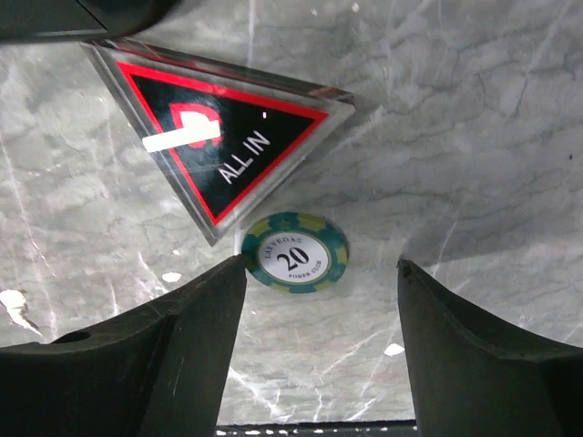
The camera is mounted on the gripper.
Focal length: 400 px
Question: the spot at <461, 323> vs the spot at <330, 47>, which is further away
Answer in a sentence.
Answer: My answer is the spot at <330, 47>.

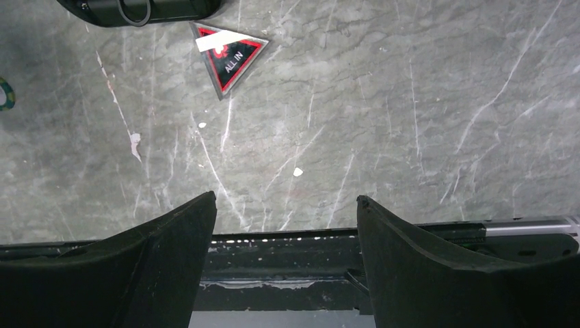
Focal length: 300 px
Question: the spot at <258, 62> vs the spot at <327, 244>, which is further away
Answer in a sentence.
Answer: My answer is the spot at <327, 244>.

